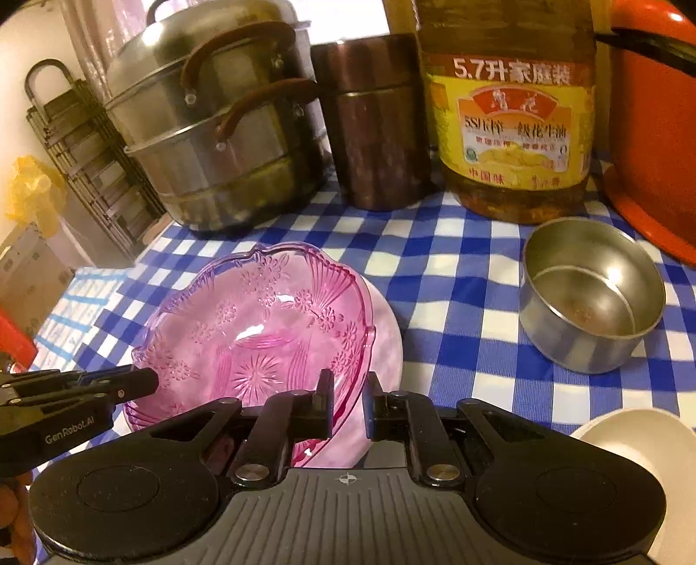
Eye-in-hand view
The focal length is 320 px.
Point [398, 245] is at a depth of 30.9 centimetres.
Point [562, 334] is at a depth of 16.1 centimetres.
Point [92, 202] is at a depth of 143.9 centimetres.
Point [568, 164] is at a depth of 21.7 centimetres.
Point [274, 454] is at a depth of 6.2 centimetres.
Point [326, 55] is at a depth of 25.2 centimetres.
